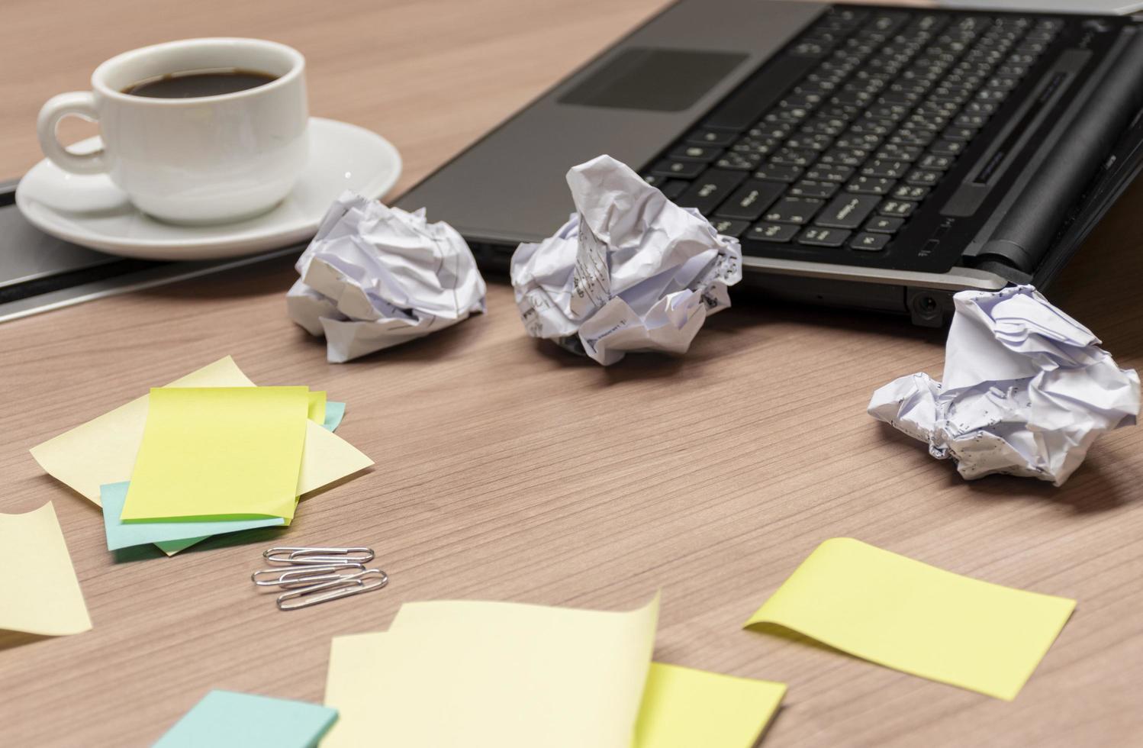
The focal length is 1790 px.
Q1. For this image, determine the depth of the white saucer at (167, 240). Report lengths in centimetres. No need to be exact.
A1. Roughly 67 cm

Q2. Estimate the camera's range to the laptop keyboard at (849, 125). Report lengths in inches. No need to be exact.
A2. Roughly 27 in

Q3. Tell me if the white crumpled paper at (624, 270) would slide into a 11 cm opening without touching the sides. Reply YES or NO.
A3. YES

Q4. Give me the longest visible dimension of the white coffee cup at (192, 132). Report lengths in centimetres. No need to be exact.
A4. Roughly 10 cm

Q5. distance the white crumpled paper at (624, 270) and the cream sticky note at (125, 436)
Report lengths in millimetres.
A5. Roughly 170 mm

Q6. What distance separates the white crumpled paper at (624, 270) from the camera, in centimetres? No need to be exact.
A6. Roughly 59 cm

